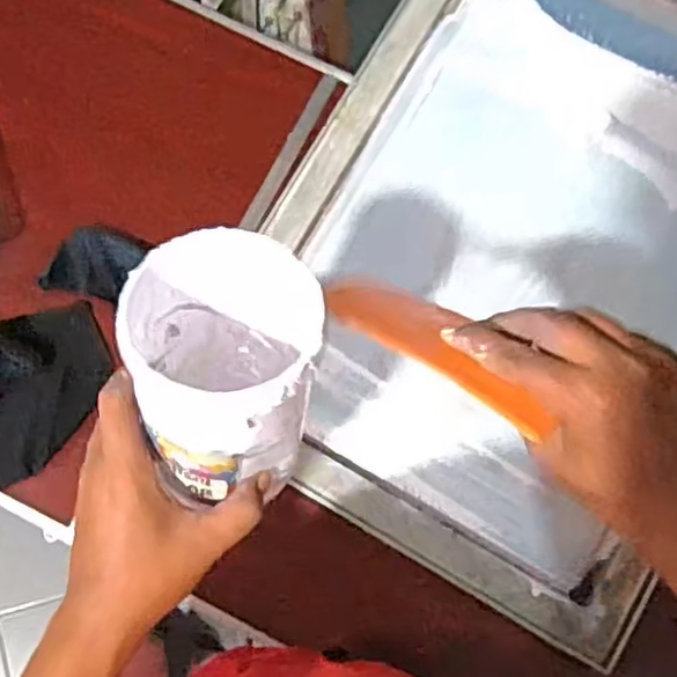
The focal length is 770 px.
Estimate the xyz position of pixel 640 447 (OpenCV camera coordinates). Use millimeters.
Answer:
(132, 50, 371)

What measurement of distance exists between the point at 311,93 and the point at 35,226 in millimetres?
355

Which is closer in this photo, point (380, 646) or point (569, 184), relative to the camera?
point (380, 646)

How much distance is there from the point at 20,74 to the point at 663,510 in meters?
0.748

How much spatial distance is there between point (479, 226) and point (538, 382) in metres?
0.476

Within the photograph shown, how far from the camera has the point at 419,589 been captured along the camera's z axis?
76.3cm

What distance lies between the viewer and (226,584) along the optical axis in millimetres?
736

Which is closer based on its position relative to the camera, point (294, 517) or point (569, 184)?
point (294, 517)

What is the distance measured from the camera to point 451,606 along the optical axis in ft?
2.483

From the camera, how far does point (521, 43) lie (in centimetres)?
86.2

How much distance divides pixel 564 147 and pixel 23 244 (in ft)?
1.854

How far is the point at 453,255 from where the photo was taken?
32.03 inches

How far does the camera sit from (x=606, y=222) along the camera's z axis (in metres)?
0.835

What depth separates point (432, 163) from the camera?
82.1 centimetres

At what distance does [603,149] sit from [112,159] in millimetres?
512

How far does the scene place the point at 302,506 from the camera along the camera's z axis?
772 millimetres

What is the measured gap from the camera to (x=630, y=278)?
2.703ft

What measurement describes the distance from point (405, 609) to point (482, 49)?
1.899 feet

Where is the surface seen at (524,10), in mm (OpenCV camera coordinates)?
(186, -342, 870)

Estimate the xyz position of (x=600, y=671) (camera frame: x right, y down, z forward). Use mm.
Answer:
(227, 300, 723)
